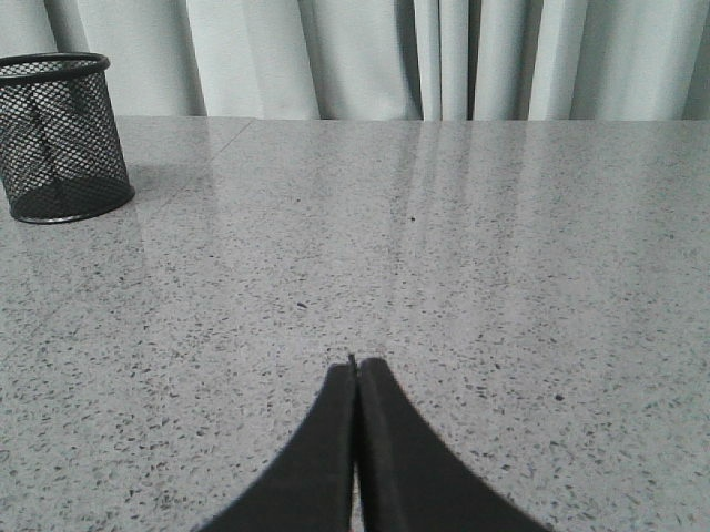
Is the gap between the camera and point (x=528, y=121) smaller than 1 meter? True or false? True.
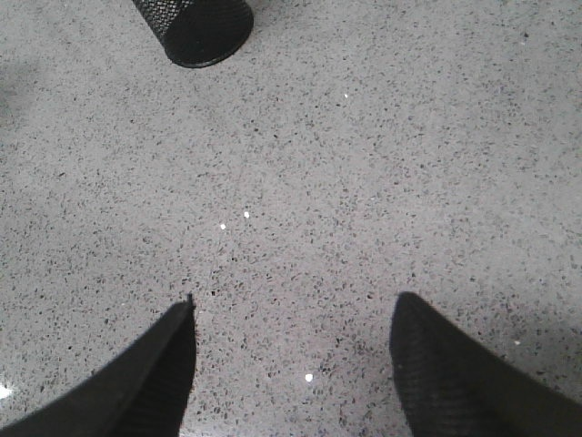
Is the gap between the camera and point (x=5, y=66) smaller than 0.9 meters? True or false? True.
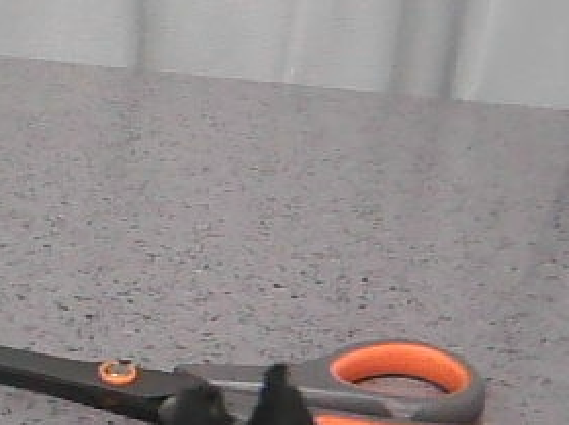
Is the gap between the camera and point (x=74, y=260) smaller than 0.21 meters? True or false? False.
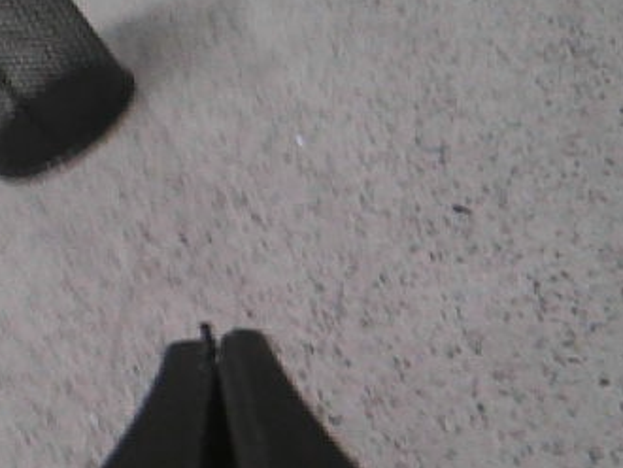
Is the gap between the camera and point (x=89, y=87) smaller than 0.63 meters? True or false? True.
